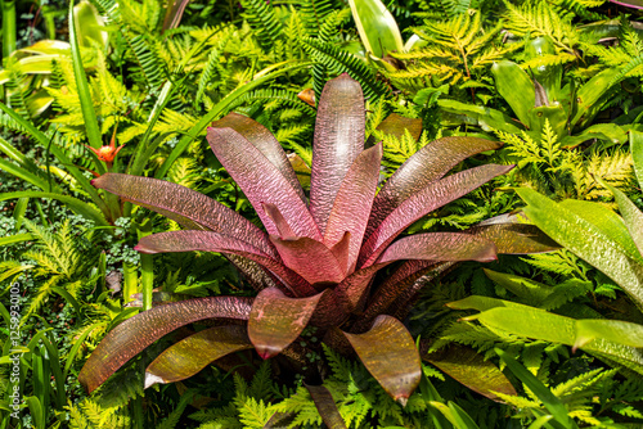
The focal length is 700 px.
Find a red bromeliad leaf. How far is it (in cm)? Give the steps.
Position in the image: (184, 207)
Edges: (94, 179), (274, 252)
Span in the image = √((274 - 94)² + (252 - 179)²) = 194 px
True span ≈ 26.5 cm
Distance from the camera = focal length · true span / span in the image = 700 · 26.5 / 194 = 95.6 cm
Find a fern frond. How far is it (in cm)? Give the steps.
Position in the image: (345, 66)
Edges: (304, 39), (387, 93)
Span in the image = √((387 - 304)² + (93 - 39)²) = 99 px
True span ≈ 18.1 cm
Distance from the camera = focal length · true span / span in the image = 700 · 18.1 / 99 = 128.0 cm
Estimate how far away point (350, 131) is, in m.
1.030
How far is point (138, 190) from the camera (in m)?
0.946
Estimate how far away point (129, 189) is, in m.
0.944
